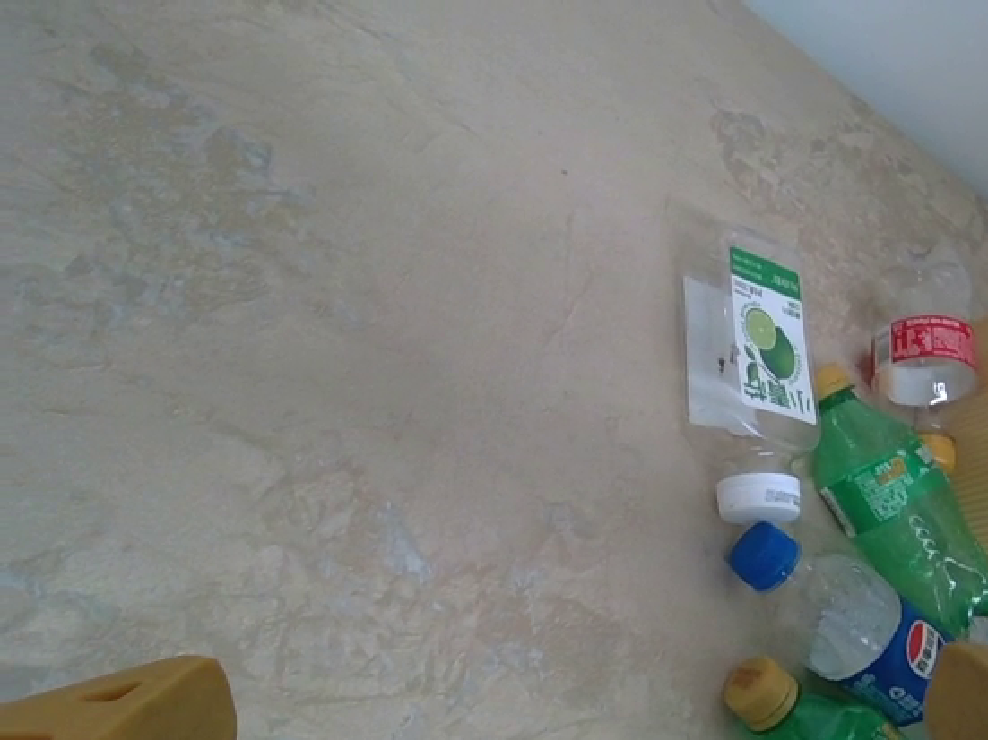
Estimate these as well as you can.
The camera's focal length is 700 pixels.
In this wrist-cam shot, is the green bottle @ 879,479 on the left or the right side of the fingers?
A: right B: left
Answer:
A
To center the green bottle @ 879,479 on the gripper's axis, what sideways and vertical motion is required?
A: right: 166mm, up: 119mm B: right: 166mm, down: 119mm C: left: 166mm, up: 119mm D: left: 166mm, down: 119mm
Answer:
B
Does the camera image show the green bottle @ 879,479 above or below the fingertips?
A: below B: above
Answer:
B
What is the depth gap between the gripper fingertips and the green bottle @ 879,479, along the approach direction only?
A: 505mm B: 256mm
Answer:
B
